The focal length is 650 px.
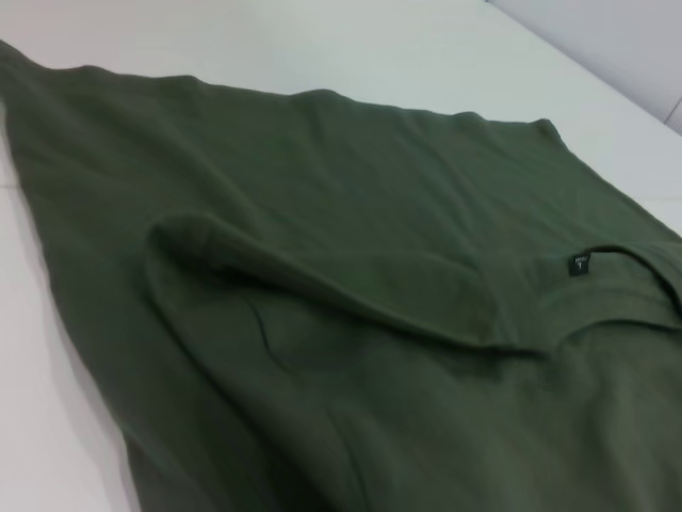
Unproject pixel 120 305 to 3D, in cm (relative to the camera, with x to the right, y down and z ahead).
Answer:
(-8.6, 1.8, 26.5)

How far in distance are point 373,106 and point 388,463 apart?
379 mm

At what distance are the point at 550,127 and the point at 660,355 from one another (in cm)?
34.0

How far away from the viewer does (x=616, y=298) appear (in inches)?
15.90

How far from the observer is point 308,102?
0.514 metres

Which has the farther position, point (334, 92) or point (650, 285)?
point (334, 92)

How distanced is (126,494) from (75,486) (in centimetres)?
1.6

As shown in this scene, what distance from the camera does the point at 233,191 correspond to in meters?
0.375

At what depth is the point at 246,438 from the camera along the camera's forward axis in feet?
0.781

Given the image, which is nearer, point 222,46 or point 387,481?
point 387,481

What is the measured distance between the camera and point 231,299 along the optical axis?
0.971ft

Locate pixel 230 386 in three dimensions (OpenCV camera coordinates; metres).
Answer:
(-0.039, 0.048, 0.246)

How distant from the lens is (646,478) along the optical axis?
0.301m

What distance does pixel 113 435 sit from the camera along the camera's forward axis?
226 mm

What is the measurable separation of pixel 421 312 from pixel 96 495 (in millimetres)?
182

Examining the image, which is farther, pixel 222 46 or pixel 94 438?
pixel 222 46

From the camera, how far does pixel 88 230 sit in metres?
0.297

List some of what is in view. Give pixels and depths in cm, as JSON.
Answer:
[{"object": "shirt", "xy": [352, 321], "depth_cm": 31.3}, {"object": "tag", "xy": [575, 264], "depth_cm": 39.2}]
